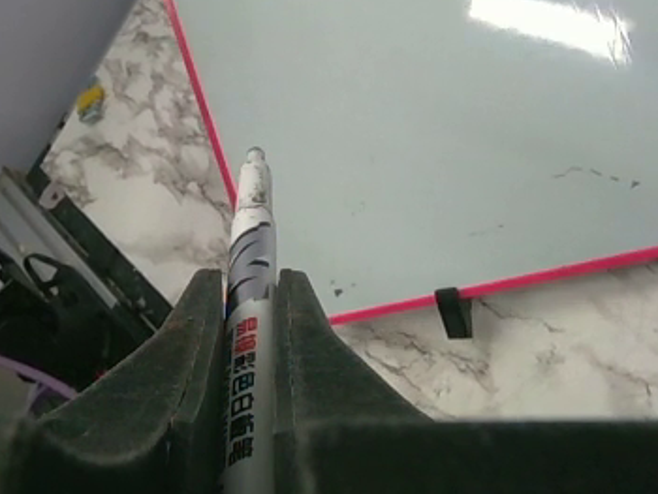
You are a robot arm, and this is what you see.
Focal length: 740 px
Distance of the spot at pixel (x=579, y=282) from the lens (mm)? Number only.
436

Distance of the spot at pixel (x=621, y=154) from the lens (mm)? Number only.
383

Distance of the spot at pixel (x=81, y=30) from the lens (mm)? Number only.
792

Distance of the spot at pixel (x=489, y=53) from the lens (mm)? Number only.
400

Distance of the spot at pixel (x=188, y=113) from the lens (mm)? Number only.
668

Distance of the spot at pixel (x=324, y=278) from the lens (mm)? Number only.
491

